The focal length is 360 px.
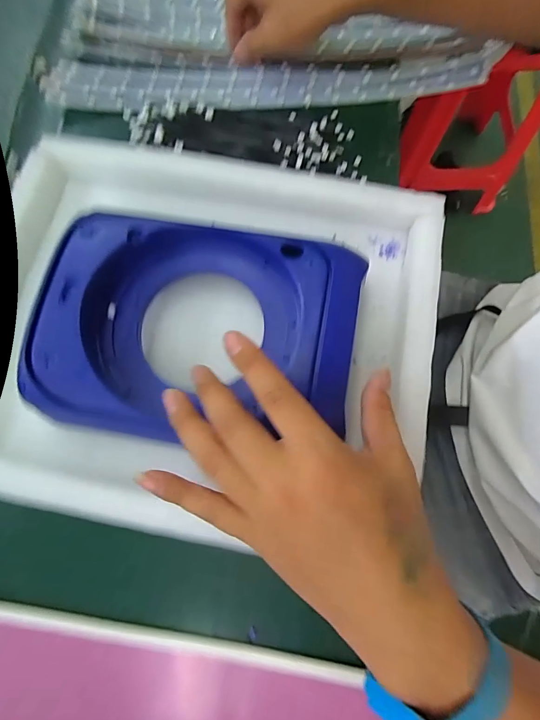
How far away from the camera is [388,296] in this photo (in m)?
0.291

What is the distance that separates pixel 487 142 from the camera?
1.194 meters

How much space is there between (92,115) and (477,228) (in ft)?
4.275

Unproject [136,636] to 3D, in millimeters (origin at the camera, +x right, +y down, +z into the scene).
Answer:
(-96, 199, 258)

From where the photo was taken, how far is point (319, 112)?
371 mm

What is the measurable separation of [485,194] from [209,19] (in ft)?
3.246

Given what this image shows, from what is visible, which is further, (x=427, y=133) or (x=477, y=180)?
(x=477, y=180)

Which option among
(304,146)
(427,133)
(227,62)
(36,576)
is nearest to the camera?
(36,576)

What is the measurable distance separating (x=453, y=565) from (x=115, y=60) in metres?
0.644

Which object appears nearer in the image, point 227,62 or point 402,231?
point 402,231

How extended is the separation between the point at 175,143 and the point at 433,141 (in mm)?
863

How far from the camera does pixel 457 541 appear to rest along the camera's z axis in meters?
0.370

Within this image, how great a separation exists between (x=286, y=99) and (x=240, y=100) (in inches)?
1.91

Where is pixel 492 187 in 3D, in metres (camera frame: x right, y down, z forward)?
(0.658, -0.508, 1.060)

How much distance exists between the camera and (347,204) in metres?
0.298

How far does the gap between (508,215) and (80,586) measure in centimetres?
150.6

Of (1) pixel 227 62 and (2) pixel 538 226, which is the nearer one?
(1) pixel 227 62

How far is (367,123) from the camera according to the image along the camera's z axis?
1.191 ft

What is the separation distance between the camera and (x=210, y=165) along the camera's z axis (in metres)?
0.306

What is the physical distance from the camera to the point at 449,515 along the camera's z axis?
38.0cm

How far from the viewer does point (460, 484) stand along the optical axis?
1.255 feet

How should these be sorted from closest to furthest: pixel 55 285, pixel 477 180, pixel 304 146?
pixel 55 285 < pixel 304 146 < pixel 477 180

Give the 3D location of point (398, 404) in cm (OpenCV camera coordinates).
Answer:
(9.4, 3.3, 26.4)
